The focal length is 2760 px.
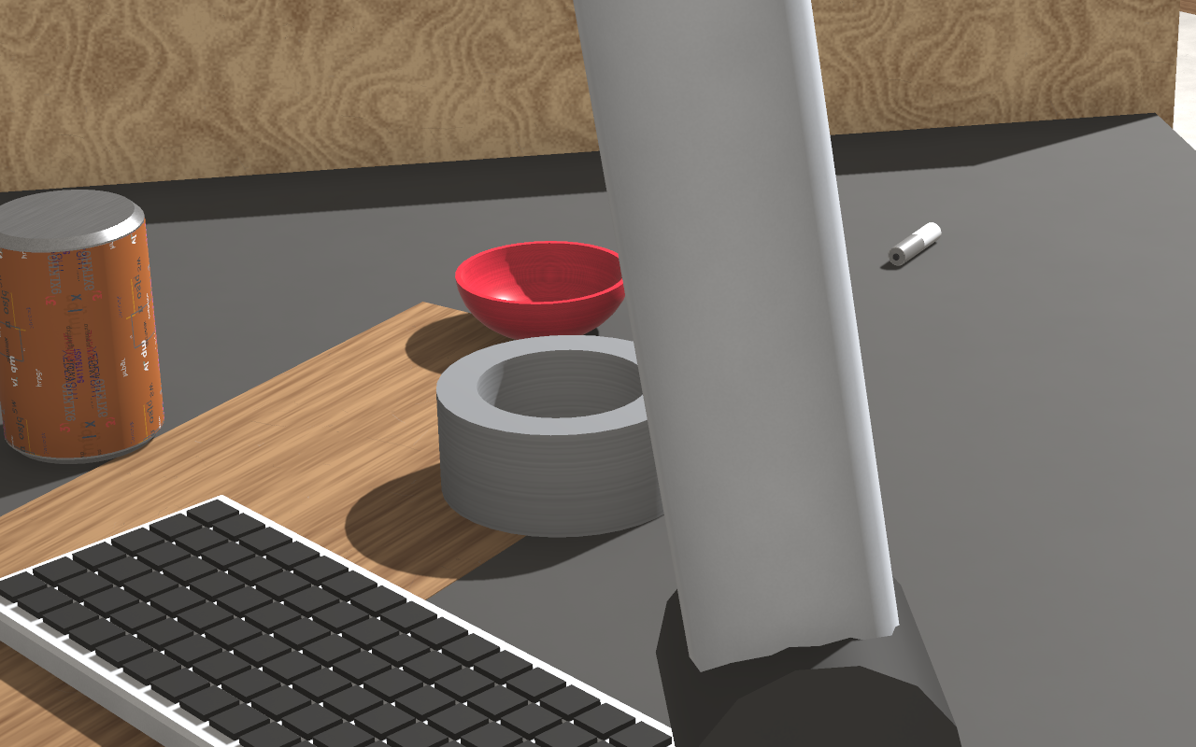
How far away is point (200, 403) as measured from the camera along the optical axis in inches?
52.14

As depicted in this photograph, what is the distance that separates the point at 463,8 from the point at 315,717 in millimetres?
694

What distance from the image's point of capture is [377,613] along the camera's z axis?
1087 millimetres

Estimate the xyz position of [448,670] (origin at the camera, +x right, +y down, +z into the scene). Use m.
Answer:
(-0.057, 0.112, 1.041)

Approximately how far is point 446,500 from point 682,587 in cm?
47.7

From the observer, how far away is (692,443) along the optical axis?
71.3cm

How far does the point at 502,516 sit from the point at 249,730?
0.686ft

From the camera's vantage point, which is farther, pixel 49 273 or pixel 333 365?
pixel 333 365

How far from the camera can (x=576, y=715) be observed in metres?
1.01

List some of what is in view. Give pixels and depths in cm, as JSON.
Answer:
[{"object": "bowl", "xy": [542, 282], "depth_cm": 142.6}, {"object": "battery", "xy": [914, 244], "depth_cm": 147.4}]

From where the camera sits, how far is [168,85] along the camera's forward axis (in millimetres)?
1609

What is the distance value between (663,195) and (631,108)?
23mm

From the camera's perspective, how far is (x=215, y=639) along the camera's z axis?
1.07 m

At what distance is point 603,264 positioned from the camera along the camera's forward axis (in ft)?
4.64

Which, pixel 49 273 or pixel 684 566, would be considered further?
pixel 49 273

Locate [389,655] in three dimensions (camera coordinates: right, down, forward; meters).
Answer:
(-0.080, 0.108, 1.053)

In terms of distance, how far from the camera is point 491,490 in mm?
1182

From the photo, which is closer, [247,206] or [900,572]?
[900,572]
